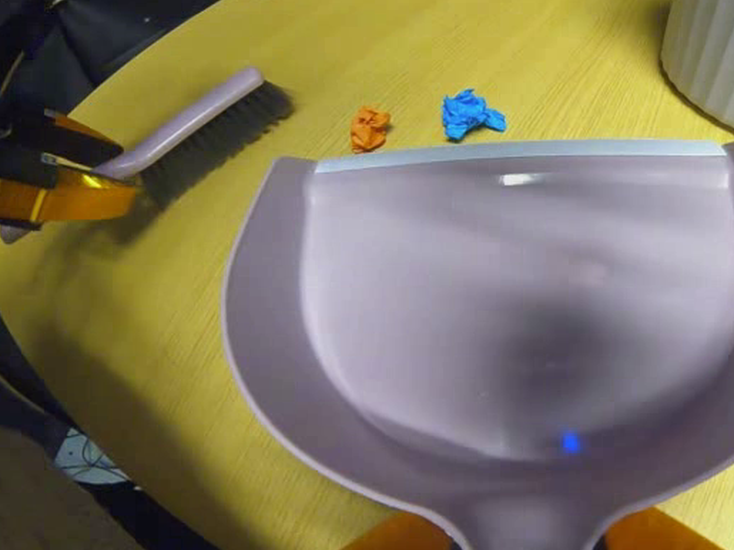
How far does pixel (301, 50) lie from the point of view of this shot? roughly 0.425 m
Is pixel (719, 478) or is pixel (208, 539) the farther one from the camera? pixel (208, 539)
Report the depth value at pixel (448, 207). roughly 0.176 m
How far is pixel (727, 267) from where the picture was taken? roughly 0.127 m
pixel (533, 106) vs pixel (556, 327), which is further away pixel (533, 106)
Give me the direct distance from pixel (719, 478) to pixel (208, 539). roughly 0.267 m
